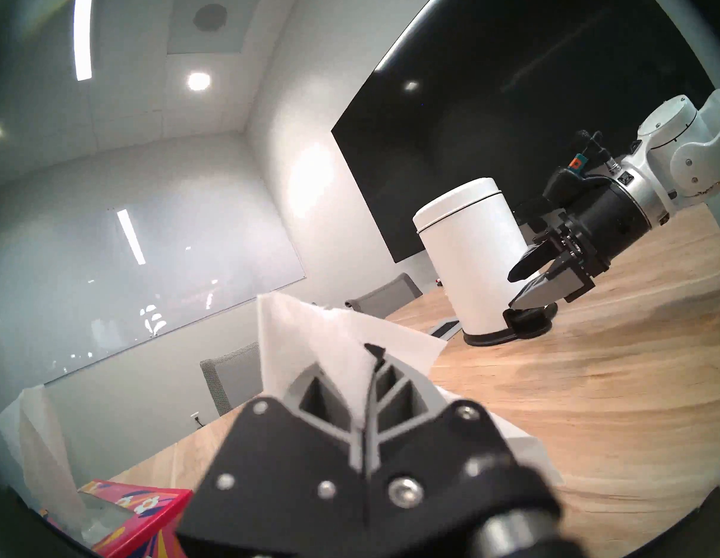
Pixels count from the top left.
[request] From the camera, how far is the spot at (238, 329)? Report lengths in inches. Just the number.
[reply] 100.2
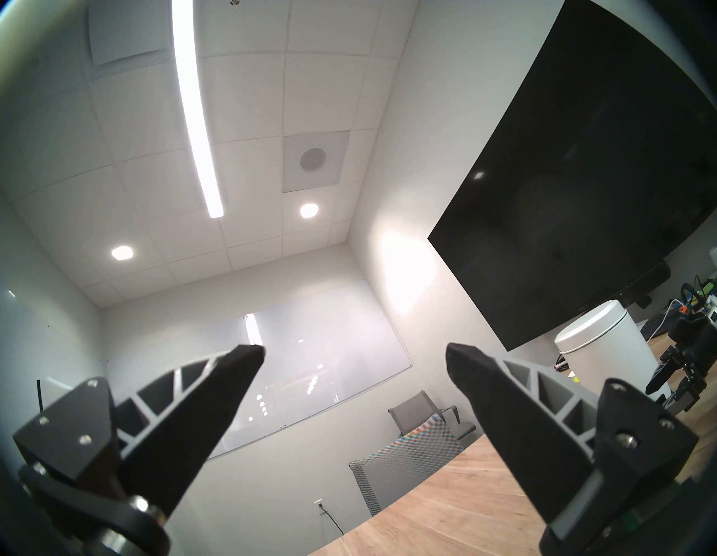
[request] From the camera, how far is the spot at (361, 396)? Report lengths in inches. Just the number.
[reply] 105.6
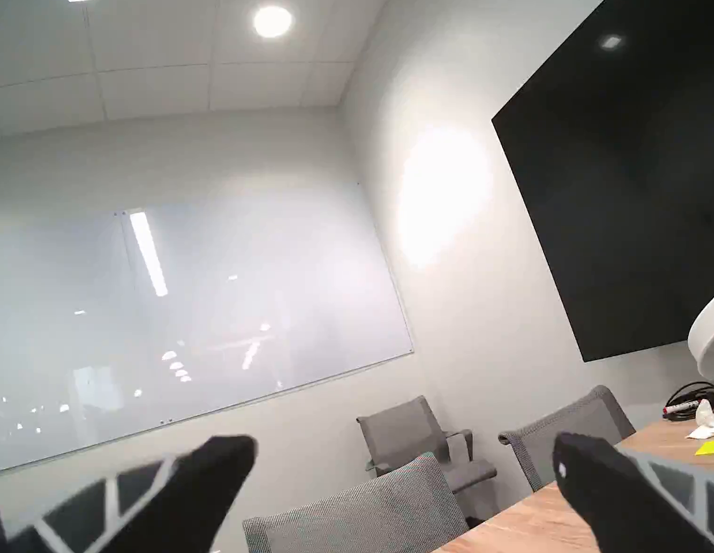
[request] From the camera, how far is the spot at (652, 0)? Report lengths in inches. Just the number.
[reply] 40.2
